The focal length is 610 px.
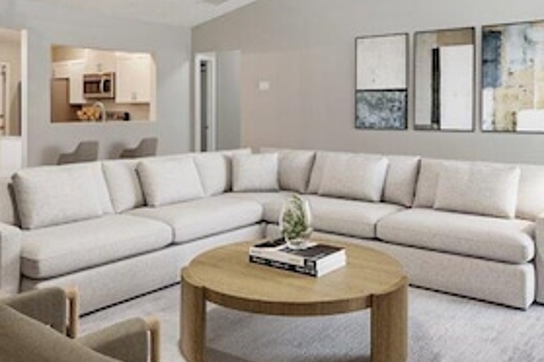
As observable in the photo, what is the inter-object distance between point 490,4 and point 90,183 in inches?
177

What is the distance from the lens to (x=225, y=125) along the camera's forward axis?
1011cm

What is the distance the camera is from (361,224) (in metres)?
4.93

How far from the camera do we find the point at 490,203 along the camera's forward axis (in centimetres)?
487

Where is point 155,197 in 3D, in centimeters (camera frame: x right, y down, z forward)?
(-95, 13, 488)

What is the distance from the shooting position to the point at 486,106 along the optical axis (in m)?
6.69

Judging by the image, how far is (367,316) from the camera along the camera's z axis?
4.03 m

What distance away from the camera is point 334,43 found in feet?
24.7

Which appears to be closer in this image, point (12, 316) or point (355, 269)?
point (12, 316)

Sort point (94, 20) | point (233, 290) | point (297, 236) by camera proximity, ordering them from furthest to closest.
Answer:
point (94, 20) → point (297, 236) → point (233, 290)

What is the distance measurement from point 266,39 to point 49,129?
306cm

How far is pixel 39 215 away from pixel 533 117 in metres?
4.83

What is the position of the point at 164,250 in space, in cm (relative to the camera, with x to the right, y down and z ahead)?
(-77, 48, 434)

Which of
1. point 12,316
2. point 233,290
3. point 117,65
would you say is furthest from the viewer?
point 117,65

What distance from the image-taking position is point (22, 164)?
21.7 ft

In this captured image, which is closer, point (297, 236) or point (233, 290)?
point (233, 290)

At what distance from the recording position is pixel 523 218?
492 centimetres

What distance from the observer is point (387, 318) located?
126 inches

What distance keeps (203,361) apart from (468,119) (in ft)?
15.0

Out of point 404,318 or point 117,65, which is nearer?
point 404,318

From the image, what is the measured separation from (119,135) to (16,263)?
4.68 m

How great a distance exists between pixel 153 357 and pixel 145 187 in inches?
109

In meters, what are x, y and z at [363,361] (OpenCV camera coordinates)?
(0.43, 0.90, 3.41)
